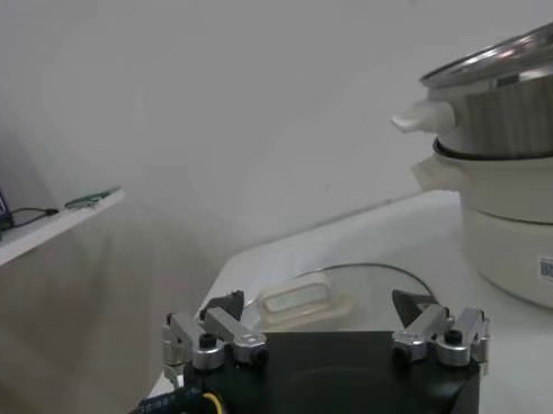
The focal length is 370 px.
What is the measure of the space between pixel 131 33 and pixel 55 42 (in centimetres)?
15.2

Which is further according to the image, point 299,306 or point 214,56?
point 214,56

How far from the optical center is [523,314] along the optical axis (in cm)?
31.4

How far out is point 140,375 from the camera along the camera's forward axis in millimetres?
944

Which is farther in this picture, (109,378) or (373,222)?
(109,378)

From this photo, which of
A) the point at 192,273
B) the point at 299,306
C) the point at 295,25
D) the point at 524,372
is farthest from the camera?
the point at 192,273

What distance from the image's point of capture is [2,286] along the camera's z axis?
3.013ft

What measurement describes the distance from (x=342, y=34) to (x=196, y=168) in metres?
0.372

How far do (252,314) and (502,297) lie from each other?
30.7 centimetres

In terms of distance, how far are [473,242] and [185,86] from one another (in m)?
0.571

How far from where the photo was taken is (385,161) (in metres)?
0.695

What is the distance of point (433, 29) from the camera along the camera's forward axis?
2.008 ft

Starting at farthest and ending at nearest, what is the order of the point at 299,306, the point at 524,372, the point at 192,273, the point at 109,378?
1. the point at 109,378
2. the point at 192,273
3. the point at 299,306
4. the point at 524,372

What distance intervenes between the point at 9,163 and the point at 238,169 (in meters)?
0.497

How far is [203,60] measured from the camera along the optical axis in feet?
2.266

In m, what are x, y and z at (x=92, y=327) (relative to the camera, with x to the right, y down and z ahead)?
(-0.445, 0.294, 0.919)

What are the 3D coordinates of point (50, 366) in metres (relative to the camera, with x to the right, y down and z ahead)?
(-0.583, 0.411, 0.977)

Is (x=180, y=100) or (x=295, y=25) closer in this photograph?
(x=295, y=25)

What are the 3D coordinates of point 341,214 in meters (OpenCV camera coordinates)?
(0.132, 0.015, 0.741)

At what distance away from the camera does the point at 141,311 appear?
2.898ft

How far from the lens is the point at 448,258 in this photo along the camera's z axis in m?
0.449

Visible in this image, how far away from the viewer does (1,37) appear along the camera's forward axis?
736mm

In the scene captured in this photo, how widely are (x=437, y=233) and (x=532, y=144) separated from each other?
0.282 metres
